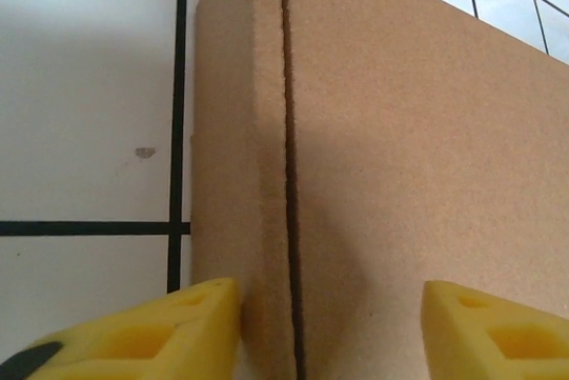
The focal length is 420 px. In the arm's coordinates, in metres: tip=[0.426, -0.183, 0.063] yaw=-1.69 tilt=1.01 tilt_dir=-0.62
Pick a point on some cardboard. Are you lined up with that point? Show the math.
Cardboard: at (454, 156)
Going straight down, the gripper lands at: (331, 300)
Error right in the picture ≈ 0.052 m
Error up in the picture ≈ 0.046 m
Picture right, in the arm's axes = (cos(yaw), sin(yaw)) = (cos(-1.69), sin(-1.69)) = (-0.119, -0.993)
Picture up, in the arm's axes = (-sin(yaw), cos(yaw)) = (0.993, -0.119)
Move = error right × picture right + error up × picture up = 0.052 × (-0.119, -0.993) + 0.046 × (0.993, -0.119) = (0.039, -0.057) m
Target = tip + move = (0.426, -0.183) + (0.039, -0.057) = (0.465, -0.240) m
Length of the move = √(0.039² + (-0.057)²) = 0.069 m
Lined up (within 0.02 m)? 0.069 ≥ 0.02, so no
